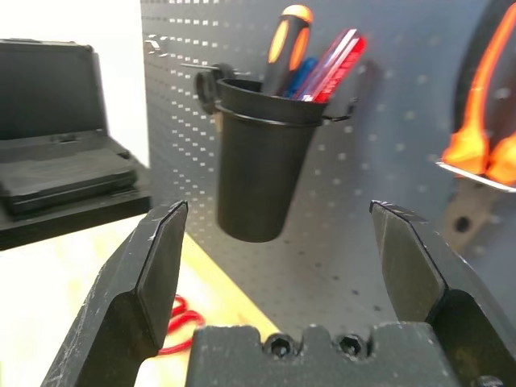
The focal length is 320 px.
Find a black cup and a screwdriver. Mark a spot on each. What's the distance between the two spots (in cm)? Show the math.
Black cup: pixel (268, 131), depth ≈ 21.7 cm
Screwdriver: pixel (289, 43), depth ≈ 23.6 cm
Difference in the image plane ≈ 7.0 cm
Depth difference = 23.6 - 21.7 = 1.9 cm
Total distance = sqrt(difference in the image plane^2 + depth difference^2) = sqrt(7.0^2 + 1.9^2) = 7.3 cm
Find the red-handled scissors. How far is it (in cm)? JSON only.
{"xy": [181, 316], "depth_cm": 42.5}
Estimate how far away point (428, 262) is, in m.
0.085
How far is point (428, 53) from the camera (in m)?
0.215
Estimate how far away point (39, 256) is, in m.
0.507
